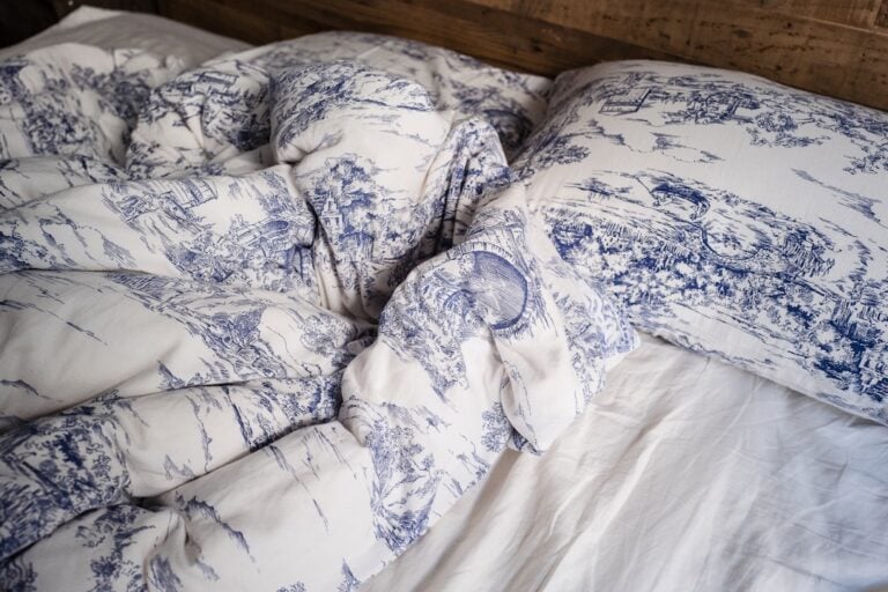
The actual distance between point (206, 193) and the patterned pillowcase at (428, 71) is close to 19.9 inches.
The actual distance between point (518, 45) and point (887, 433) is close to 32.7 inches.
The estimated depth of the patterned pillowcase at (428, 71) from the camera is 55.5 inches.
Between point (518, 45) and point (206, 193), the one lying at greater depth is point (518, 45).
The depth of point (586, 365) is 40.3 inches.
